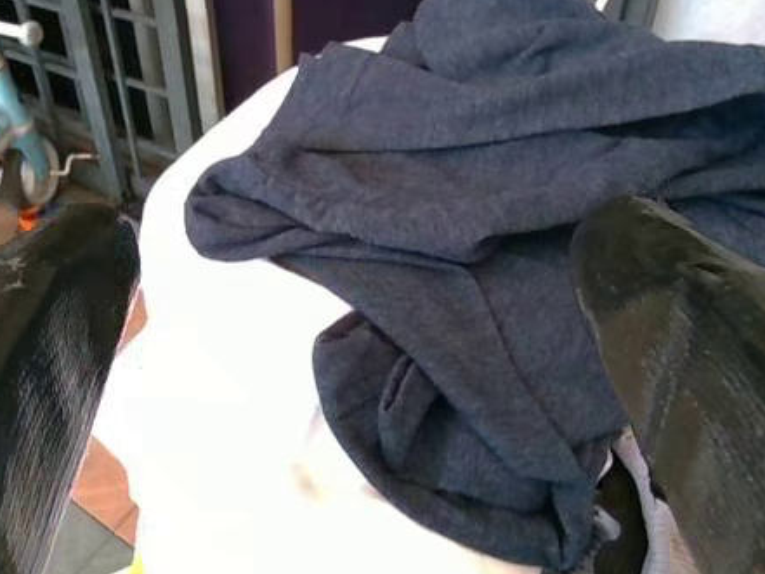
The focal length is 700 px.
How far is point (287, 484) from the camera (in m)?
0.18
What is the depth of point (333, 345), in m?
0.19
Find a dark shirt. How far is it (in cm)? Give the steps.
Position in the image: (552, 205)
Opposite edges: (329, 424), (705, 42)
Apparent size = √((705 - 329)² + (424 - 42)²) = 536 px
Physical size ≈ 15.8 cm
Depth = focal length × physical size / apparent size = 700 × 15.8 / 536 = 20.6 cm
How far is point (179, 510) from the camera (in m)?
0.24
